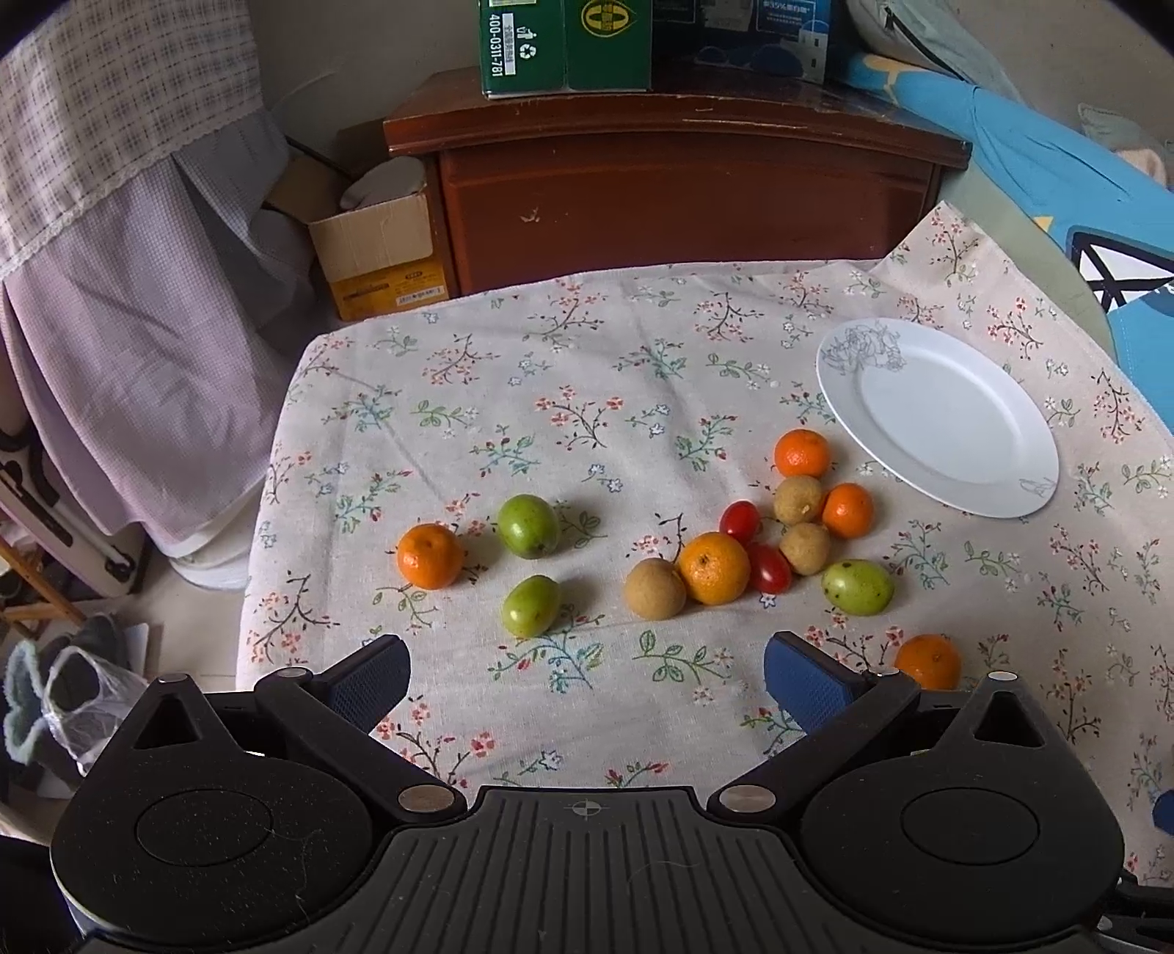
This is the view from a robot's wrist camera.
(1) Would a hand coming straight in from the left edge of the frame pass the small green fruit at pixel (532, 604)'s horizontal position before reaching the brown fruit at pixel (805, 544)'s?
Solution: yes
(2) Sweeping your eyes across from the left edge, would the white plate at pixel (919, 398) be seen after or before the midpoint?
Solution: after
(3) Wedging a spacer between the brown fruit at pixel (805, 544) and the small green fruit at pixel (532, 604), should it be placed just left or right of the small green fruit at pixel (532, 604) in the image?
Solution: right
